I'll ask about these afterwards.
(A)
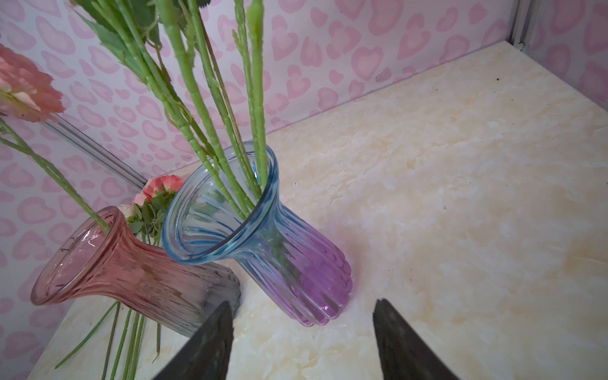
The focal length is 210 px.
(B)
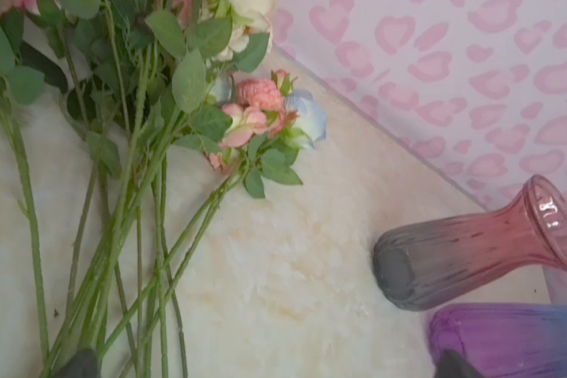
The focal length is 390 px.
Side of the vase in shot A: left.
